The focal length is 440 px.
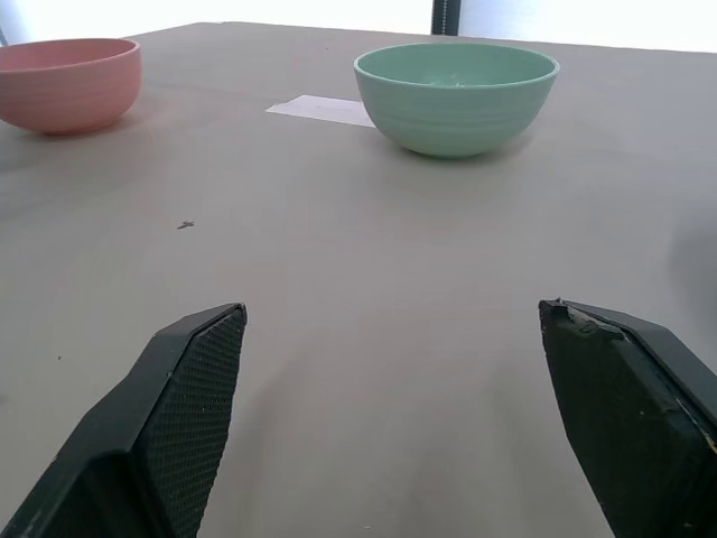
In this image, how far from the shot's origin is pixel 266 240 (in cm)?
23.0

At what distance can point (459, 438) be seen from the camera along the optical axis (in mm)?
126

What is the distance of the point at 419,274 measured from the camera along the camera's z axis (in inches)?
8.00

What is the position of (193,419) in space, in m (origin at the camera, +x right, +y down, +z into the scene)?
(-0.026, 0.025, 0.072)

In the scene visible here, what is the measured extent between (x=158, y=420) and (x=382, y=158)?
274 millimetres

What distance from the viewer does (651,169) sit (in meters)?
0.288

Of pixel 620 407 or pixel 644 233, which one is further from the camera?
pixel 644 233

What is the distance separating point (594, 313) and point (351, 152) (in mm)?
260

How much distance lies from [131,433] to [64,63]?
0.430 m

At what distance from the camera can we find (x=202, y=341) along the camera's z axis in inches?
3.10

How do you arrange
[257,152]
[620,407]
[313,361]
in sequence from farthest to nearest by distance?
1. [257,152]
2. [313,361]
3. [620,407]

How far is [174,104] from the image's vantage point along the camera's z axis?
0.429 meters

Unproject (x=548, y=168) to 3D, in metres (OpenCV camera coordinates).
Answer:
(0.131, -0.067, 0.293)

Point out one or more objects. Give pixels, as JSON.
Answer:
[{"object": "green bowl", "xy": [456, 95]}]

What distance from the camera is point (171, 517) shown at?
64mm

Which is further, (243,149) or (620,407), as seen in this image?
(243,149)

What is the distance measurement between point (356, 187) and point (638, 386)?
0.226 m

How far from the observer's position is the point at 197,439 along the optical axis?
7.3 centimetres
